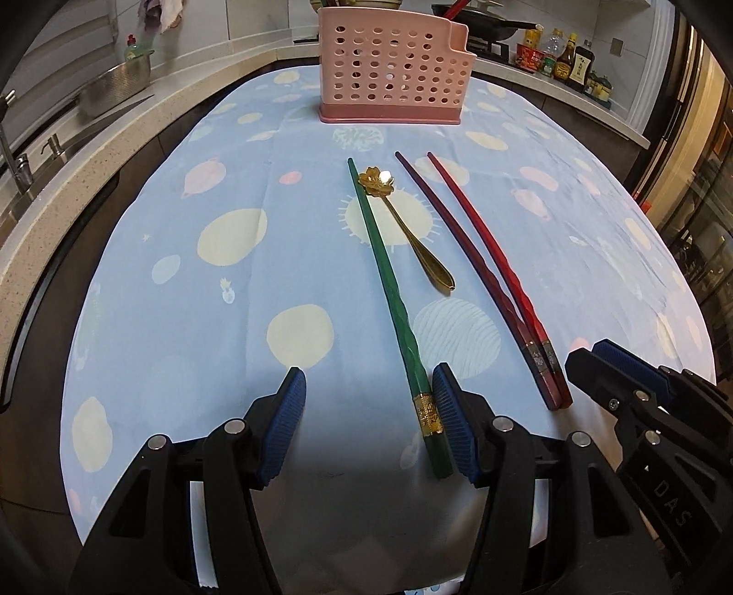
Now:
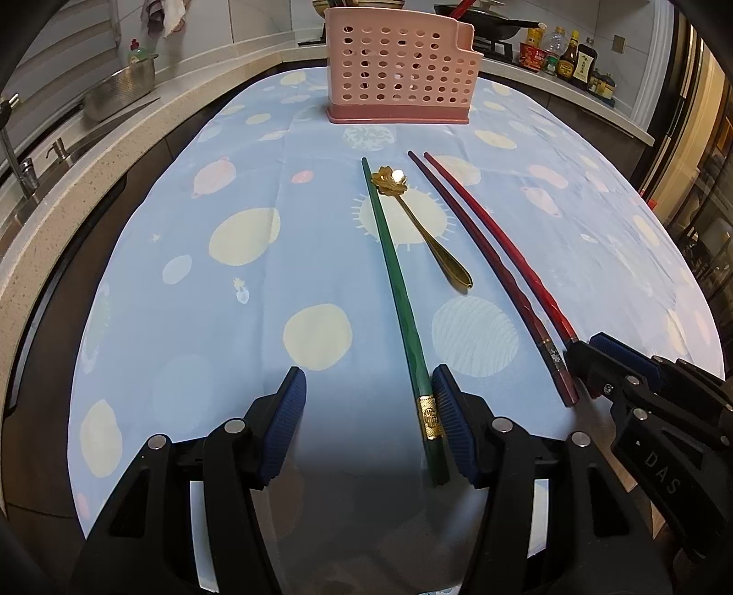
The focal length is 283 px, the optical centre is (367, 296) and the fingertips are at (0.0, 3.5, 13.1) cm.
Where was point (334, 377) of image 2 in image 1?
[315, 377]
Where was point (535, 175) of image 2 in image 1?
[526, 177]
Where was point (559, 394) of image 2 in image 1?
[542, 397]
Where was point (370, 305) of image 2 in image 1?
[354, 306]
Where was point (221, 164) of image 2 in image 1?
[212, 164]
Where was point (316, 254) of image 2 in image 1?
[301, 255]
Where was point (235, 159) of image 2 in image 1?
[226, 159]
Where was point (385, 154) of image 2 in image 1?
[374, 155]
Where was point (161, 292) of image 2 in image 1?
[150, 291]
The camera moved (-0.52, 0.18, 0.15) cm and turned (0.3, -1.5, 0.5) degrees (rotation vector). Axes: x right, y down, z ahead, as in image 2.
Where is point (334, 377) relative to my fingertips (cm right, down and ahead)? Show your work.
Match in image 1: (315, 377)
Lens distortion: too large to triangulate
Depth by eye: about 12.4 cm
Right of the camera: about -1.5 cm
Down from the camera: about 3.7 cm
Offset = (right, down, depth) - fingertips = (-1.5, 3.7, 12.4) - (0.0, 3.5, 13.1) = (-1.5, 0.2, -0.7) cm
Between the fingers? yes
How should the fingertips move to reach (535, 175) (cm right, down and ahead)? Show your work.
Match in image 1: (526, 177)
Lens distortion: too large to triangulate
Depth by eye: about 23.9 cm
Right of the camera: about 17.8 cm
Down from the camera: about -12.8 cm
Offset = (right, down, depth) - fingertips = (17.8, -12.8, 23.9) - (0.0, 3.5, 13.1) = (17.8, -16.3, 10.8) cm
Between the fingers? no
